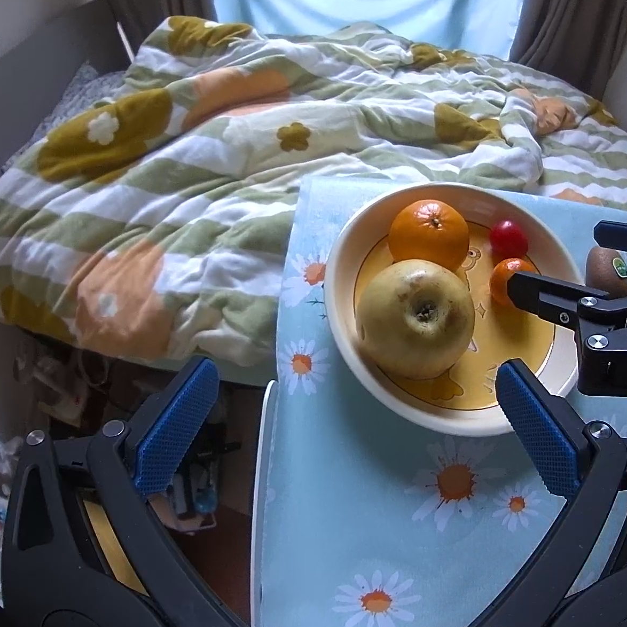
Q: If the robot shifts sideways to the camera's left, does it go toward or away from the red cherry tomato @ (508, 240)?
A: away from
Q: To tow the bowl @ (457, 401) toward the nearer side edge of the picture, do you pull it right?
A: yes
